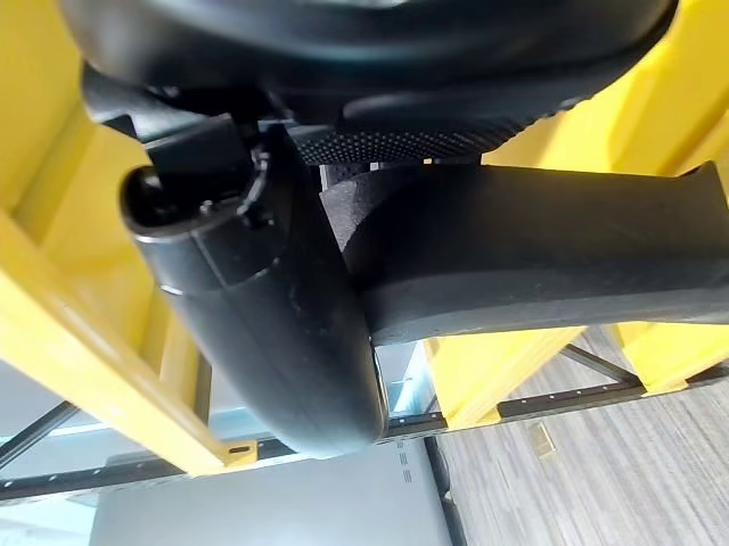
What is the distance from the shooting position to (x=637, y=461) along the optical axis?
0.911 meters

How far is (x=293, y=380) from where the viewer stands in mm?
71

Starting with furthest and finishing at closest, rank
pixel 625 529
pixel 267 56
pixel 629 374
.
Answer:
pixel 625 529 > pixel 629 374 > pixel 267 56

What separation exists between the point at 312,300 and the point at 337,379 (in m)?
0.022

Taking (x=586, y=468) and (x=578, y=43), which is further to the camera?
(x=586, y=468)

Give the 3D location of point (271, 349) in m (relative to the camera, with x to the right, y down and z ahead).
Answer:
(-0.017, 0.013, 0.065)

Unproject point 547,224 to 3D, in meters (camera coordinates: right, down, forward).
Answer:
(0.048, -0.015, 0.090)

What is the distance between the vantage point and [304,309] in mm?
63

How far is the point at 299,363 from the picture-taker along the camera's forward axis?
0.069 meters

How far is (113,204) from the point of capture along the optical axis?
7.56 inches

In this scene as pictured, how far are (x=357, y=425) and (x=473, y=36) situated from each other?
80mm

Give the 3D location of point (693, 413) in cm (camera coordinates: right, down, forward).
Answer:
(74.3, 29.8, 76.2)

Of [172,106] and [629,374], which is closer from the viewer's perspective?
[172,106]

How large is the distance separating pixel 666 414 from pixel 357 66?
1.127 metres

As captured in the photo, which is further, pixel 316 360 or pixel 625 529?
pixel 625 529

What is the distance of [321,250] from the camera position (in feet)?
0.207

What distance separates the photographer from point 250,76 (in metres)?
0.050

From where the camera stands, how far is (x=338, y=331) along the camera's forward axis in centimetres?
6.9

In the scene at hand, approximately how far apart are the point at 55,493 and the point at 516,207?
2.283ft

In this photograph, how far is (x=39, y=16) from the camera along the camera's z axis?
0.516 feet

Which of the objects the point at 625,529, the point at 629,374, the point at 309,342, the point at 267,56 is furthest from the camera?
the point at 625,529

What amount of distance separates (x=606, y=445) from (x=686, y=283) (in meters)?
1.215
